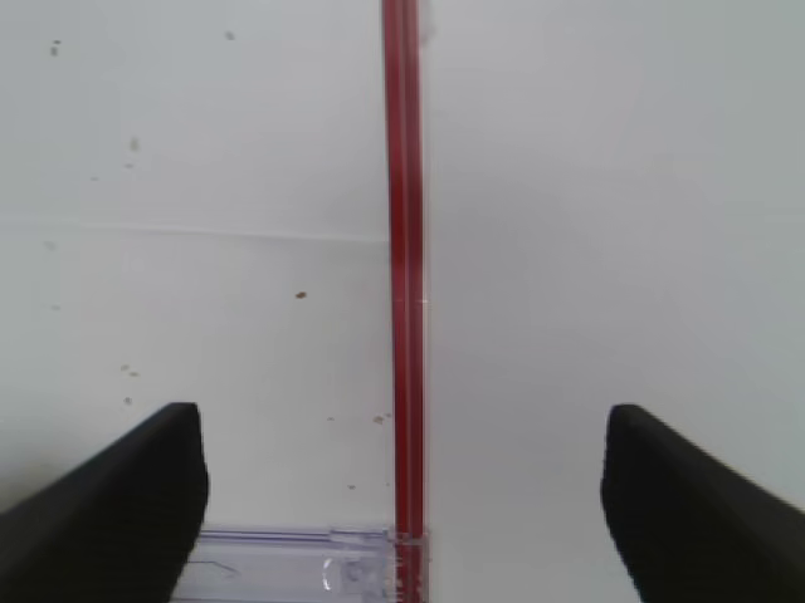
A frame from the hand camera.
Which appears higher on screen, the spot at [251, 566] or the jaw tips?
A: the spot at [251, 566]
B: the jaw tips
B

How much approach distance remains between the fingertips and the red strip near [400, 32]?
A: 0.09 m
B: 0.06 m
A

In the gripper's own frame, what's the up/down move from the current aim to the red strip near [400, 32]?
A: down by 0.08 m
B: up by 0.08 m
B

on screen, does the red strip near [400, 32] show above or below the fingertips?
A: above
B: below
A

